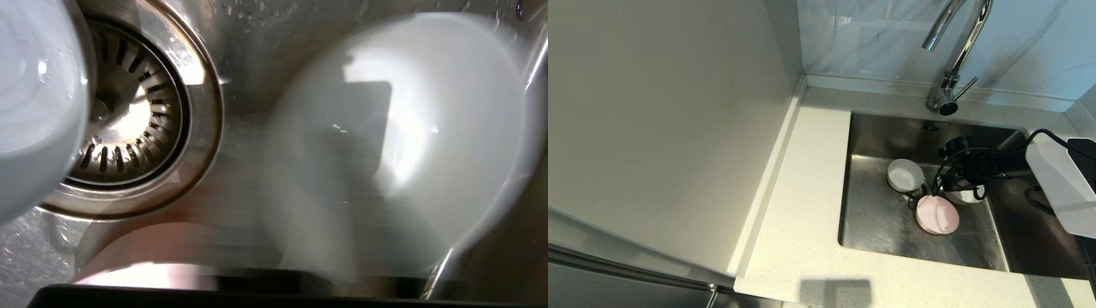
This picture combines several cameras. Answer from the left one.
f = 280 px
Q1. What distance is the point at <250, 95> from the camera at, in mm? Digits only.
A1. 178

